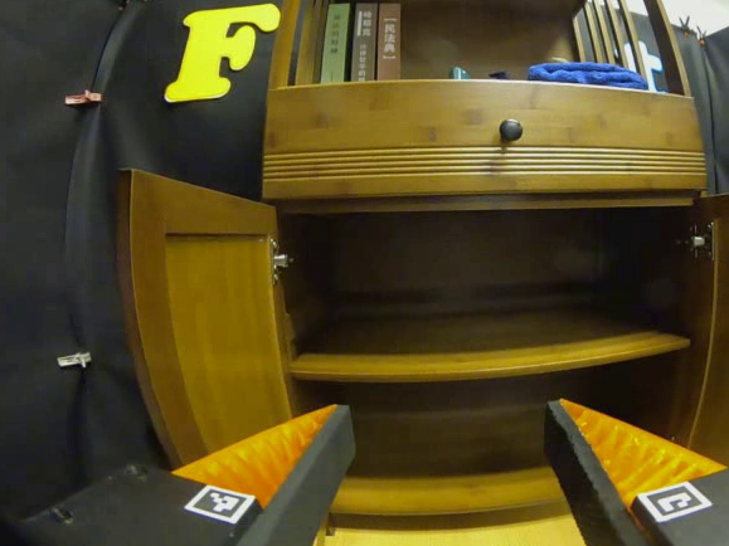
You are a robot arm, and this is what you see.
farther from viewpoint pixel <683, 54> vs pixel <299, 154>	pixel <683, 54>
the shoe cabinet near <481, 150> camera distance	41 cm
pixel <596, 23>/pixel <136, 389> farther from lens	pixel <136, 389>
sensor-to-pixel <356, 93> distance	42 cm
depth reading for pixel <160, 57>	84 cm
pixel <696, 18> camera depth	80 cm
